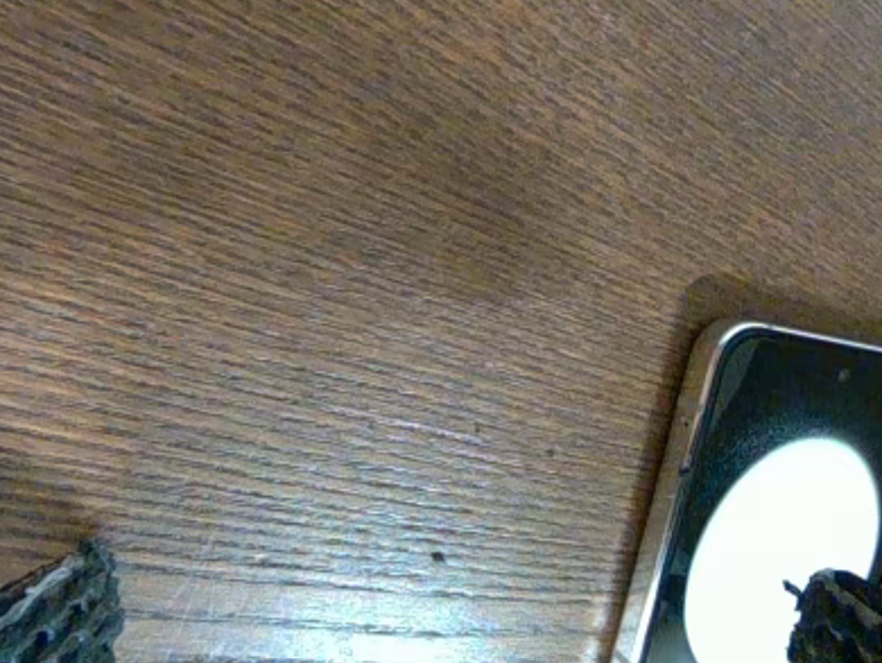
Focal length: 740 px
Q: How far forward, along the gripper's axis, is the phone from the tips of the jaws? (Unit: centimetres) Tell me briefly.
A: Looks like 5.5 cm.
Q: Which way should I jog the tool to line it up with the phone, left or right? Tell me briefly.
A: Right for the phone.
